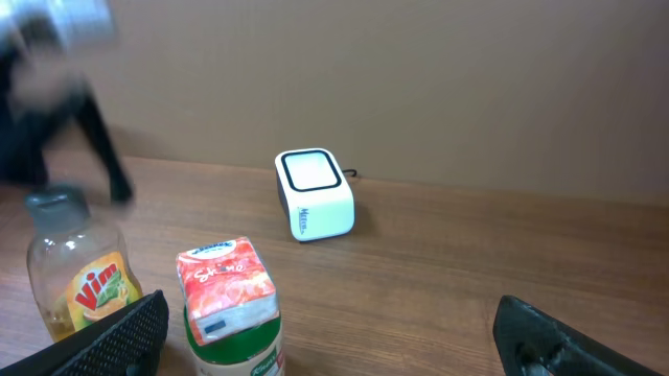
The point at x=277, y=321 or the point at x=376, y=231: which one is nearer the camera?
[A] the point at x=277, y=321
[B] the point at x=376, y=231
Answer: [A]
what depth is the bottle near x=77, y=277 at
[A] 228 mm
[B] 124 mm
[C] 67 mm
Answer: [A]
Please determine how far apart the bottle near x=77, y=277 and the point at x=280, y=150 are.
[A] 968 mm
[B] 453 mm
Answer: [B]
How far do you reckon the point at x=277, y=321 is from the point at x=376, y=231?
[A] 157 mm
[B] 268 mm
Answer: [B]
Estimate the true distance between the point at x=566, y=69 and the point at x=526, y=235.
[A] 124 mm
[B] 61 mm
[C] 251 mm
Answer: [C]
